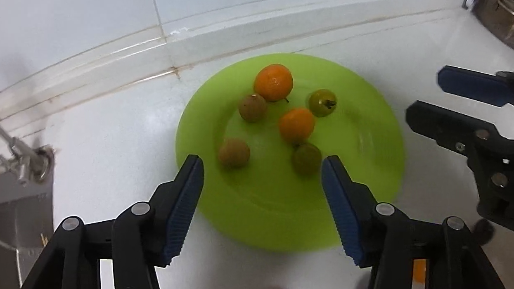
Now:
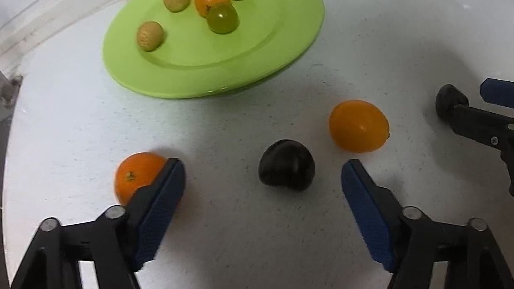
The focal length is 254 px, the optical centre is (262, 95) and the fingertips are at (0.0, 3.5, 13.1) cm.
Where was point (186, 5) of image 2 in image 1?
[263, 115]
